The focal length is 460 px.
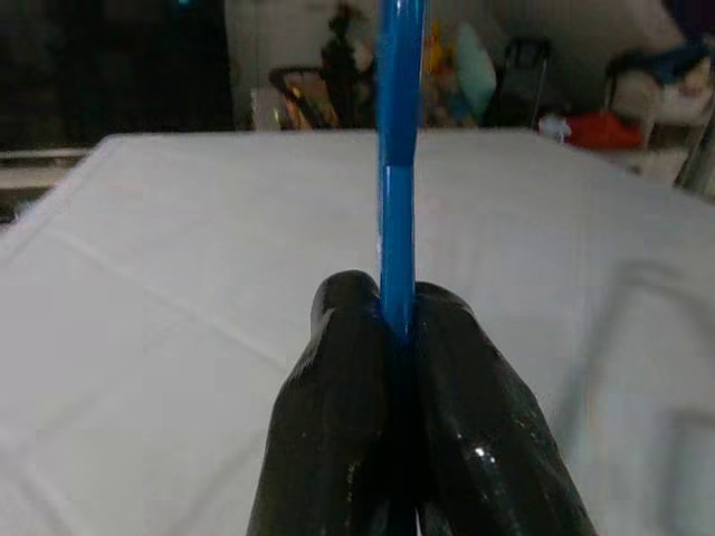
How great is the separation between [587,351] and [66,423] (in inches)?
12.16

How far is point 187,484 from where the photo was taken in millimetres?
202

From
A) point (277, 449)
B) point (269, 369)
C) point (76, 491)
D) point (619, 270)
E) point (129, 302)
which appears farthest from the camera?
point (619, 270)

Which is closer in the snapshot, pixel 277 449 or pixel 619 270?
pixel 277 449

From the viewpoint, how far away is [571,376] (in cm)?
27.6

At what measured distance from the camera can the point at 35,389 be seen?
0.250 m

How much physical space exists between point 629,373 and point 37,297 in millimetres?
410

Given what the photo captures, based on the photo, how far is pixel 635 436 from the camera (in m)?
0.238

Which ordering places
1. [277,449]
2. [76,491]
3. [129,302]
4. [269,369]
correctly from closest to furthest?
[277,449]
[76,491]
[269,369]
[129,302]

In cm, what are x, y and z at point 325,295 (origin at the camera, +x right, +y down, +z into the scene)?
(-0.7, 0.6, 8.8)

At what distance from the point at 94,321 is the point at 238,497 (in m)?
0.180

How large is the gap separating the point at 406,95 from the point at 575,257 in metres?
0.401

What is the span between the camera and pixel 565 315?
0.338 m

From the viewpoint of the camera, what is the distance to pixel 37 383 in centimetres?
25.3

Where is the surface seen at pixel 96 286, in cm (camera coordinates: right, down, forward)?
(-20.3, 1.5, 34.7)

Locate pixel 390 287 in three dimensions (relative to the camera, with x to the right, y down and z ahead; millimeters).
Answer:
(5, 4, 80)

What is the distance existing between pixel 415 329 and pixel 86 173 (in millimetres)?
643

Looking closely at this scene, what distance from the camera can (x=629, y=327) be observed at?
32.9 centimetres

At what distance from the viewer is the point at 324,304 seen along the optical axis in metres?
0.083

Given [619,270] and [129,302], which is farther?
[619,270]

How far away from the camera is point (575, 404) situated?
0.256 meters

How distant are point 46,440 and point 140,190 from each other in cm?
38.3

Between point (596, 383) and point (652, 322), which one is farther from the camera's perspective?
point (652, 322)
